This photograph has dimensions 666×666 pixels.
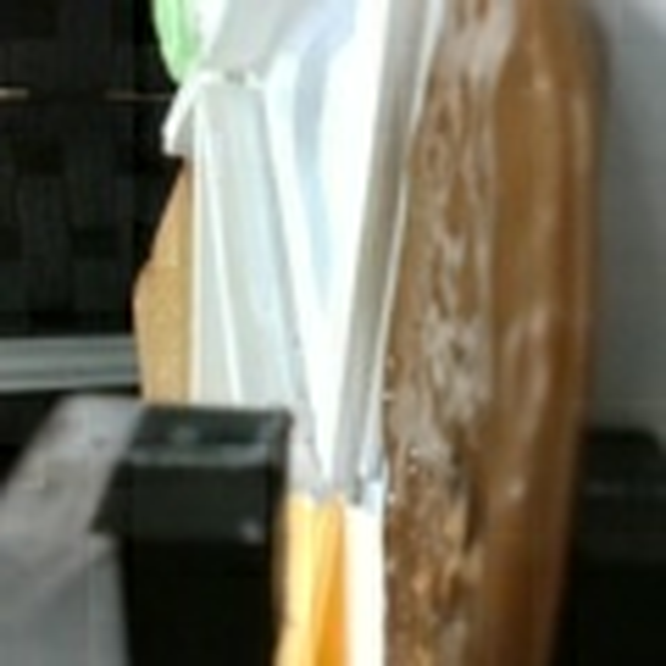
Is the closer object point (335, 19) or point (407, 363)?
point (407, 363)

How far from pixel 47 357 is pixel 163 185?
19.3 cm

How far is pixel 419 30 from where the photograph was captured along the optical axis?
0.092m

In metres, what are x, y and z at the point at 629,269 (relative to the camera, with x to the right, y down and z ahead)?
(0.021, -0.007, 0.064)

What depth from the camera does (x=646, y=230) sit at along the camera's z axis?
0.208 ft

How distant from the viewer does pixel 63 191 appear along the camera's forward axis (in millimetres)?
667

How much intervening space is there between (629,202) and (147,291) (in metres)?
0.257

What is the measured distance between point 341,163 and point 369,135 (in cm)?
4.4

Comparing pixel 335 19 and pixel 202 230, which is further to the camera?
pixel 202 230

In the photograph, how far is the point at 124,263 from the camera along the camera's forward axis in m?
0.711

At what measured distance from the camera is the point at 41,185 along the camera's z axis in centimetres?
66.0

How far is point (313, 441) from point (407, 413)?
46mm

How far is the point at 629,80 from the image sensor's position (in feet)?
0.191

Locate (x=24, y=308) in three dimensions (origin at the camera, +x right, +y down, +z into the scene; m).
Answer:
(-0.281, -0.043, 0.712)

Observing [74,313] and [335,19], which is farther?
[74,313]

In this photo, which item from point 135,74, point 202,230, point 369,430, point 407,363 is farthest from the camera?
point 135,74

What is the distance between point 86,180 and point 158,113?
7.9 cm

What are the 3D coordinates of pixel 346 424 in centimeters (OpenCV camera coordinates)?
(-0.2, 0.9, 12.0)

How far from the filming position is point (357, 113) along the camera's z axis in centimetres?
10.1

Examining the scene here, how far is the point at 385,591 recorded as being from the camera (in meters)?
0.097

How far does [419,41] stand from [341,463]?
60 millimetres

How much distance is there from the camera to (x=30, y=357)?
555 mm

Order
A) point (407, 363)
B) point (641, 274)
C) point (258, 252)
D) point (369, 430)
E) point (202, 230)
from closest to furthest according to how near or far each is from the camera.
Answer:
point (641, 274) < point (407, 363) < point (369, 430) < point (258, 252) < point (202, 230)
